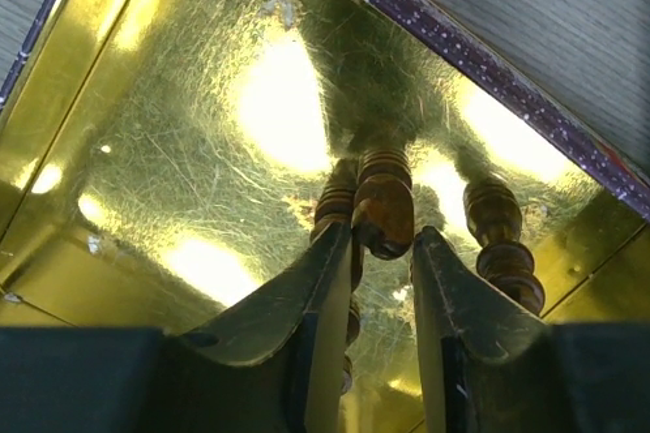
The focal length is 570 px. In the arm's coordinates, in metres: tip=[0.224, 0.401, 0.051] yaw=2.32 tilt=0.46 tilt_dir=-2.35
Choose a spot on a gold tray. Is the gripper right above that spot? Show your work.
Gold tray: pixel (39, 107)
Where the gripper would land: (378, 234)
Error right in the picture ≈ -0.096 m
Error up in the picture ≈ 0.029 m
Picture right, in the arm's axes = (cos(yaw), sin(yaw)) = (cos(2.32), sin(2.32)) = (-0.681, 0.732)
Picture up, in the arm's axes = (-sin(yaw), cos(yaw)) = (-0.732, -0.681)
Move = error right × picture right + error up × picture up = -0.096 × (-0.681, 0.732) + 0.029 × (-0.732, -0.681) = (0.044, -0.090) m
New position = tip + move = (0.224, 0.401) + (0.044, -0.090) = (0.268, 0.311) m
Length of the move = √(0.044² + (-0.090)²) = 0.100 m
Lined up (within 0.02 m)? 0.100 ≥ 0.02, so no
